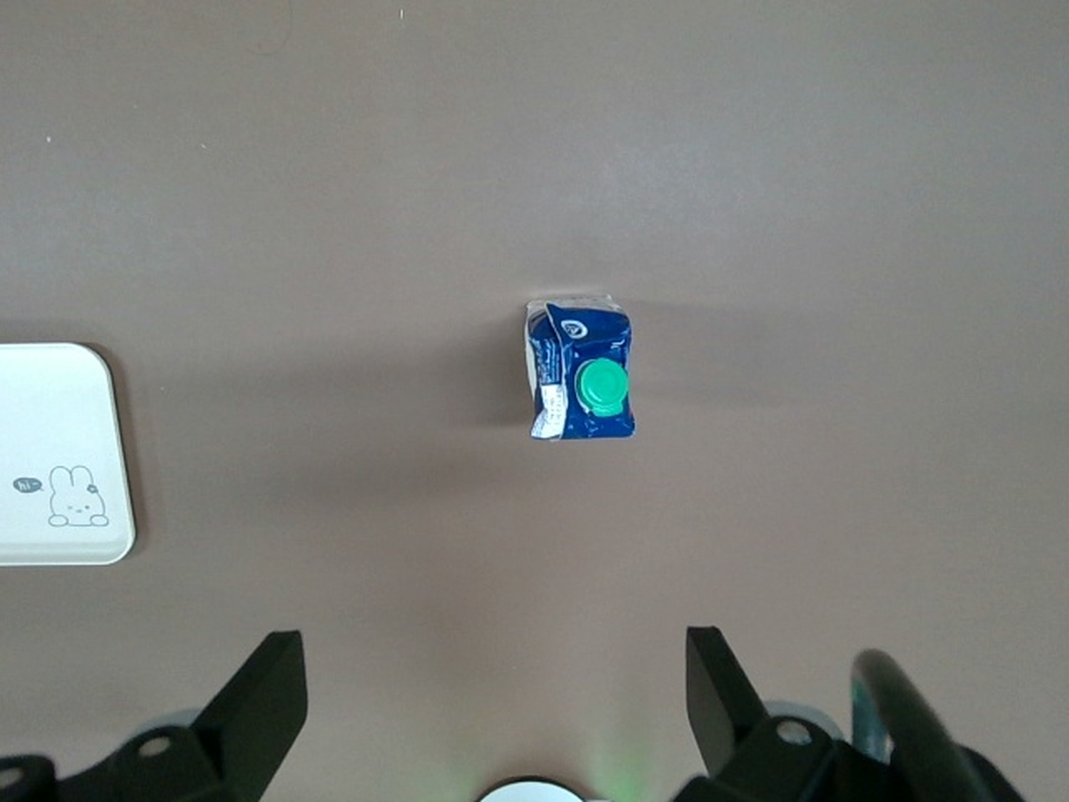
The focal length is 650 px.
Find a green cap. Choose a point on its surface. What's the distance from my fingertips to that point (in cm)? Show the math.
Where the fingertips would meet: at (495, 639), depth: about 16.4 cm
Green cap: at (598, 380), depth: about 39.5 cm
Forward = object depth - fingertip depth = 39.5 - 16.4 = 23.1 cm
Right of the fingertips: about 4.8 cm
Down from the fingertips: about -7.4 cm
Straight-line distance = sqrt(forward^2 + right^2 + down^2) = sqrt(23.1^2 + 4.8^2 + (-7.4)^2) = 24.7 cm
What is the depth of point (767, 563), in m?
0.63
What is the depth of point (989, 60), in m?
0.53
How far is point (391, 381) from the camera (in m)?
0.60
